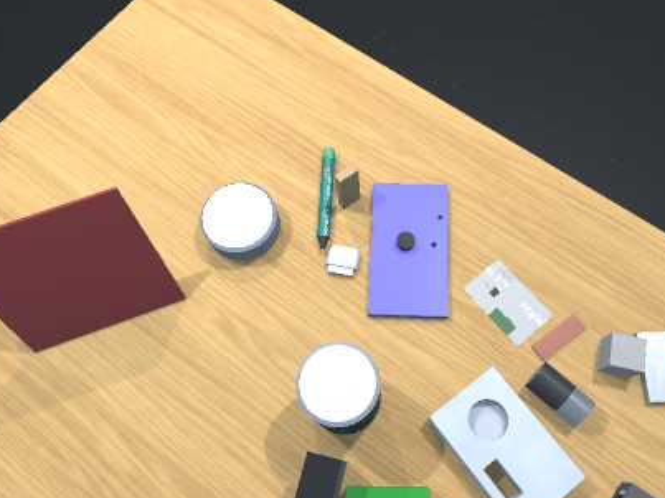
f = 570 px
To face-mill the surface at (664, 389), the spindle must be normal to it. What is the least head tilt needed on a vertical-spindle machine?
0 degrees
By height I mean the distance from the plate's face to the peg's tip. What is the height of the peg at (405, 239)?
0.9 cm
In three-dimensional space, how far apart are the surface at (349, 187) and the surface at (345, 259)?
8.0 cm
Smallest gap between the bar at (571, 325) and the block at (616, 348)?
2.0 cm
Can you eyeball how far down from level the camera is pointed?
68 degrees
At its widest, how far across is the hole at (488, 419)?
4.0 cm
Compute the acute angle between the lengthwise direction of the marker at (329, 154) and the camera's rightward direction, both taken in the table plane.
87 degrees
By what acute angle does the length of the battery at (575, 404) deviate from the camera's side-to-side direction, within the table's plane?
44 degrees
